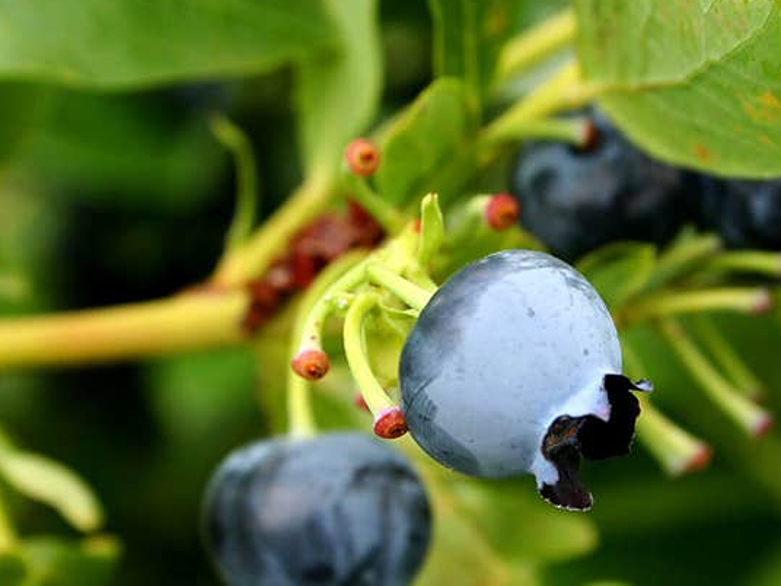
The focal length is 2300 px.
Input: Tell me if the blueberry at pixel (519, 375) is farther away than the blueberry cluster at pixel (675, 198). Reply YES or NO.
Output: NO
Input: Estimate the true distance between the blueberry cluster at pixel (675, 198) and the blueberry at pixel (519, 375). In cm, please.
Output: about 3.5cm
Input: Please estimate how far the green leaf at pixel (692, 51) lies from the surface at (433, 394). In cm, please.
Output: about 3.0cm
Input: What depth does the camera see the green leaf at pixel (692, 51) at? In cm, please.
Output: about 13.4cm
